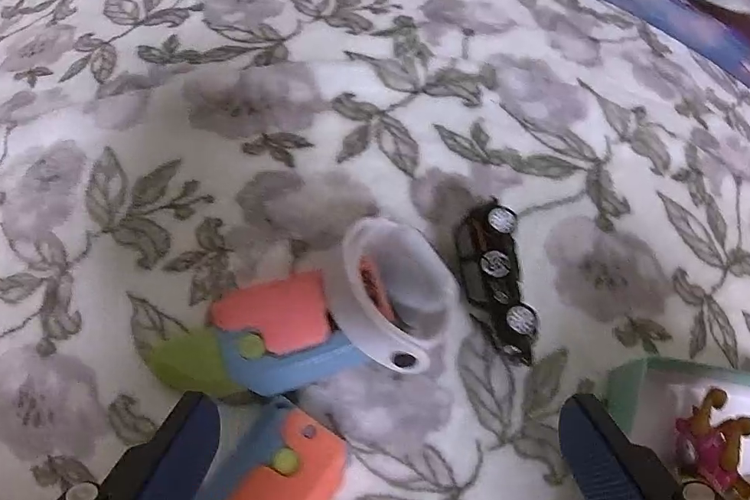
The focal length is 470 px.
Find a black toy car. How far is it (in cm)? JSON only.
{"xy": [487, 257], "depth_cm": 19.4}
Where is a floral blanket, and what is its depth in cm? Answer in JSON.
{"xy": [156, 98], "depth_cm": 23.0}
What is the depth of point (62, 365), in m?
0.183
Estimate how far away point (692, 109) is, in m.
0.285
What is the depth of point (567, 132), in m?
0.258
